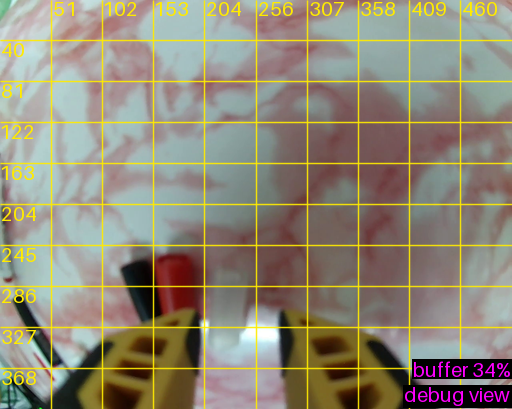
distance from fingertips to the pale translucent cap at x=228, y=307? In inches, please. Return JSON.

{"answer_in": 1.0}

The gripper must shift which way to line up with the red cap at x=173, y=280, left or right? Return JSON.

{"answer": "left"}

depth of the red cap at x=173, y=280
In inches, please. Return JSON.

{"answer_in": 4.2}

